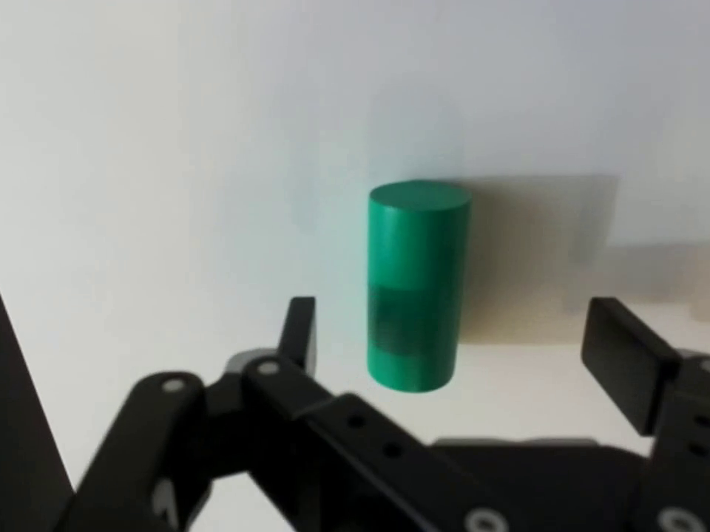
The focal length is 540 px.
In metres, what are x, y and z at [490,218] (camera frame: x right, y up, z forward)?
(0.042, 0.015, 0.171)

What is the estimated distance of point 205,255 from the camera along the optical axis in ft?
0.603

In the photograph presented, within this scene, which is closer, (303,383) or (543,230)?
(303,383)

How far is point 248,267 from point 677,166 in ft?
0.446

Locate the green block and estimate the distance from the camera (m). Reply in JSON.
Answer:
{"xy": [416, 288], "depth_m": 0.151}

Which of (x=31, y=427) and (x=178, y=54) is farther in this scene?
(x=31, y=427)

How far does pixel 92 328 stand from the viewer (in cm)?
20.2

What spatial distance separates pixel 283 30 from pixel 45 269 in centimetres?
11.9

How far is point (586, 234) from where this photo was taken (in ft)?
0.562

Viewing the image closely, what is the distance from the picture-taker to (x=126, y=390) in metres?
0.215

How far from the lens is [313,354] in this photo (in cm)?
15.5

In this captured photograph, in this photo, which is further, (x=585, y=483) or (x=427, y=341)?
(x=427, y=341)

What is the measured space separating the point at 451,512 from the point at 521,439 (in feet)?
0.505

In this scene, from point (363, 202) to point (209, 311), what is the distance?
0.070m

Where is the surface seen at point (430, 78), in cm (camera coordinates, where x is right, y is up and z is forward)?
(2.1, 5.3, 15.3)

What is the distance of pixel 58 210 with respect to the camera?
0.591 ft

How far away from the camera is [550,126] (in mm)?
157

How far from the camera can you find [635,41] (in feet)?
0.478
